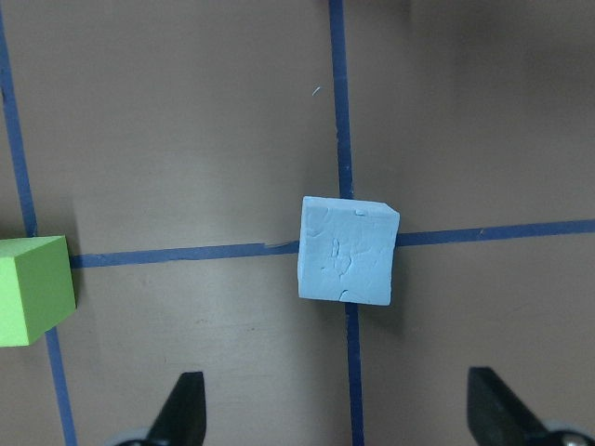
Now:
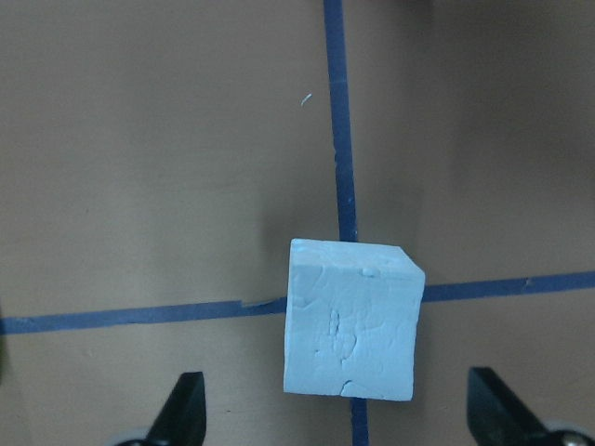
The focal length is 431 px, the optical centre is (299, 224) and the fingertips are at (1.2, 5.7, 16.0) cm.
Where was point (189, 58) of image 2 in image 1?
[229, 59]
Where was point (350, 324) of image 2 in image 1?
[346, 249]
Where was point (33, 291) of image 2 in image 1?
[106, 234]
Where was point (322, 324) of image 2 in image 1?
[326, 249]
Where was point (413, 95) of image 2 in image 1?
[395, 87]
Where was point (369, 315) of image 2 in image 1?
[360, 243]
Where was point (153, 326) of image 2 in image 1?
[197, 262]
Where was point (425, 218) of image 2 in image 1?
[404, 182]
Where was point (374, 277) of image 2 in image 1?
[364, 215]
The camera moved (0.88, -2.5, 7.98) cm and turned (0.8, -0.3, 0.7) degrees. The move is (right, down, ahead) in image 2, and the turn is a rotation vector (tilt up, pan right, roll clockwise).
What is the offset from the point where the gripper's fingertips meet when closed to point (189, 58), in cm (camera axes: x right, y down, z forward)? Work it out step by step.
Same point in image 1: (229, 59)
Lens distortion: small
Without the rotation = (229, 59) rotated by (-0.8, 0.3, -0.7) degrees = (230, 67)
Shift in x = 230 - 189 = 41 px
Pixels from centre = 230 - 299 = -69 px
Depth = (focal length · move right - pixels from centre · move ahead) / shift = (431 · 0.88 - (-69) · 7.98) / 41 = (379.28 - (-550.62)) / 41 = 929.9 / 41 = 22.7 cm
Right of the camera = (x - centre x) · depth / focal length = (189 - 299) · 22.7 / 431 = -5.8 cm
Down from the camera = (y - centre y) · depth / focal length = (58 - 224) · 22.7 / 431 = -8.7 cm
From the fingertips = (right, down, depth) - fingertips = (-5.8, -8.7, 22.7) - (1.2, 5.7, 16.0) = (-7.0, -14.4, 6.7) cm
If I closed now, would that point be between the fingertips? no
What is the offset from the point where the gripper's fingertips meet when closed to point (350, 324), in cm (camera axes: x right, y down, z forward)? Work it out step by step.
Same point in image 1: (346, 249)
Lens distortion: small
Without the rotation = (346, 249) rotated by (-0.8, 0.3, -0.7) degrees = (349, 254)
Shift in y = 254 - 324 = -70 px
Pixels from centre = 254 - 224 = 30 px
Depth = (focal length · move down - pixels from centre · move ahead) / shift = (431 · (-2.5) - 30 · 7.98) / (-70) = (-1077.5 - 239.4) / (-70) = -1316.9 / (-70) = 18.8 cm
Right of the camera = (x - centre x) · depth / focal length = (350 - 299) · 18.8 / 431 = 2.2 cm
Down from the camera = (y - centre y) · depth / focal length = (324 - 224) · 18.8 / 431 = 4.4 cm
From the fingertips = (right, down, depth) - fingertips = (2.2, 4.4, 18.8) - (1.2, 5.7, 16.0) = (1.0, -1.3, 2.8) cm
If I closed now, would that point be between the fingertips? no
